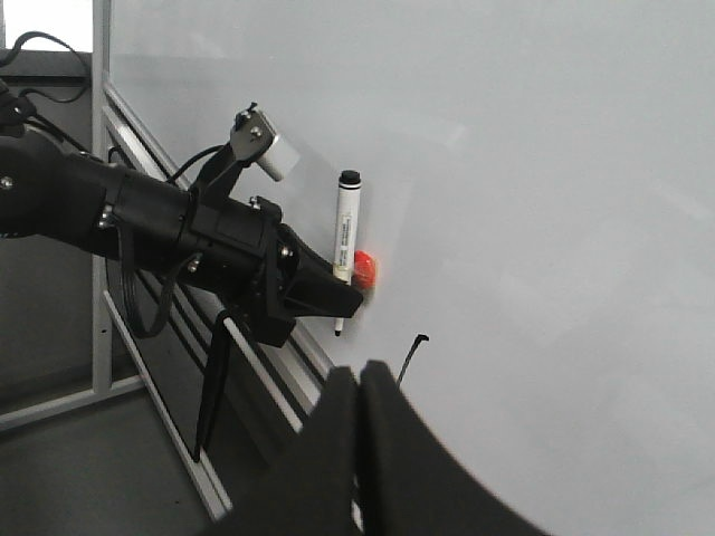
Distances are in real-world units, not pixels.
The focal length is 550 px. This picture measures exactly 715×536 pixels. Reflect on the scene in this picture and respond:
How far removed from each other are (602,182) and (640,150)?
0.023 m

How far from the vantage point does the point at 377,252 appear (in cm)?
40.0

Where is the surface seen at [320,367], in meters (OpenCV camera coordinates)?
(-0.036, 0.097, 0.474)

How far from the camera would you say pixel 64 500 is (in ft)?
3.555

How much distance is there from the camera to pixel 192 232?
1.085 feet

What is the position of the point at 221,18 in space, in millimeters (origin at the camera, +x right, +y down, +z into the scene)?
(-132, -223, 517)

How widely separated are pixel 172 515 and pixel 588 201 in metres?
1.132

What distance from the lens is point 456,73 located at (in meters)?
0.313

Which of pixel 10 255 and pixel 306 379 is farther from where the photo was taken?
pixel 10 255

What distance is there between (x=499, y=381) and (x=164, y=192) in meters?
0.233

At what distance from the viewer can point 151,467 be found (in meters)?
1.188

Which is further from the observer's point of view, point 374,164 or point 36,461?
point 36,461

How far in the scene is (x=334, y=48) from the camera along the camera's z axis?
0.395 metres

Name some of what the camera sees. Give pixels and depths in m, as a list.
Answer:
- stroke (410, 355): 0.392 m

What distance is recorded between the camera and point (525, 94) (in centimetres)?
28.1

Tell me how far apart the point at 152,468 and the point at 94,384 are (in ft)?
0.742

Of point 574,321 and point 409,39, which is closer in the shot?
point 574,321

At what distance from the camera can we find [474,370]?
1.146 feet
